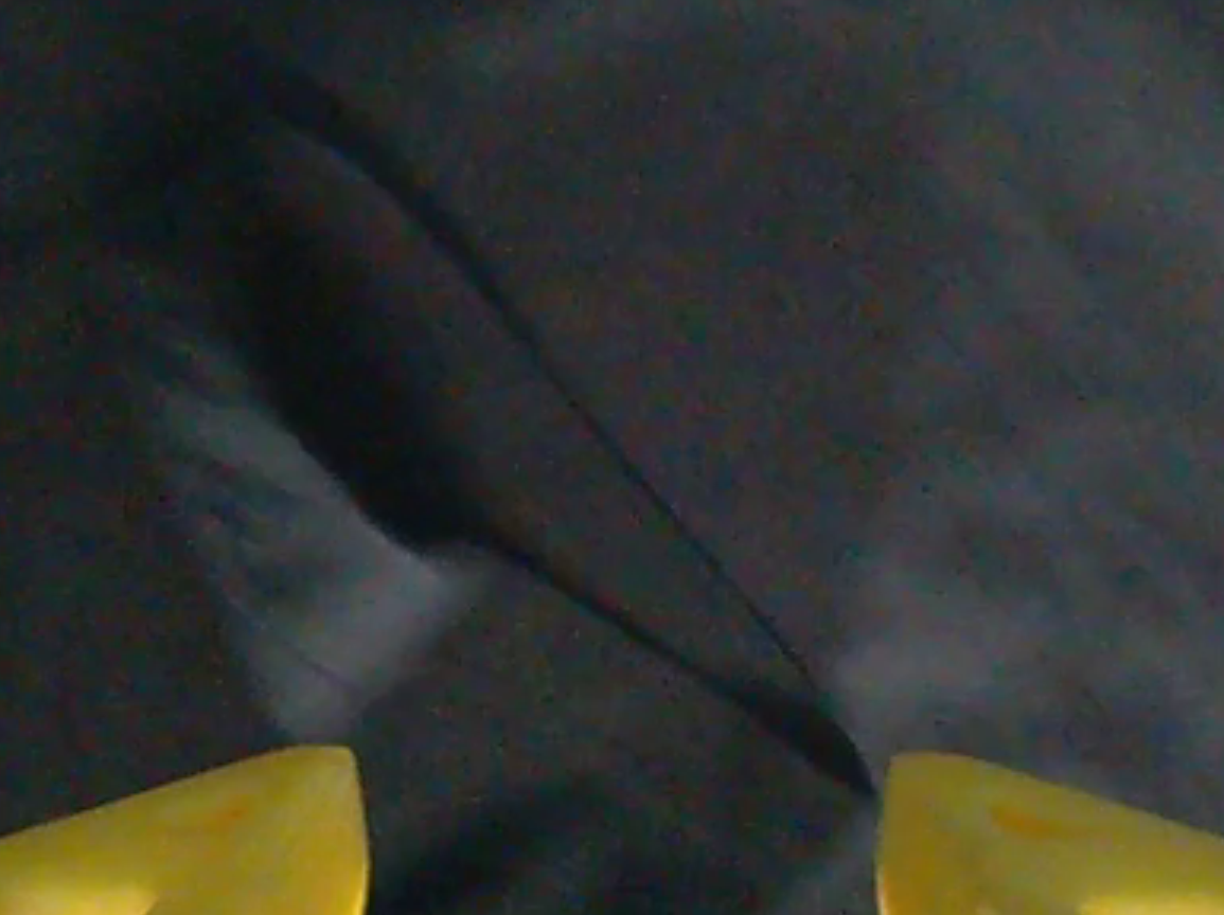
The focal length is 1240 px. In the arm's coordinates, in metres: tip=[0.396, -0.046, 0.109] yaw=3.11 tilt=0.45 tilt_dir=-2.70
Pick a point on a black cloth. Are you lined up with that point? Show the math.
Black cloth: at (637, 217)
Going straight down, the gripper lands at: (369, 446)
Offset right in the picture ≈ 0.042 m
Offset up in the picture ≈ 0.029 m
Picture right, in the arm's axes = (cos(yaw), sin(yaw)) = (cos(3.11), sin(3.11)) = (-1.000, 0.032)
Picture up, in the arm's axes = (-sin(yaw), cos(yaw)) = (-0.032, -1.000)
Move = offset right · picture right + offset up · picture up = 0.042 · (-1.000, 0.032) + 0.029 · (-0.032, -1.000) = (-0.043, -0.028) m
Goal = tip + move = (0.396, -0.046) + (-0.043, -0.028) = (0.353, -0.074) m
Length of the move = √((-0.043)² + (-0.028)²) = 0.051 m
Lined up (within 0.02 m)? 0.051 ≥ 0.02, so no
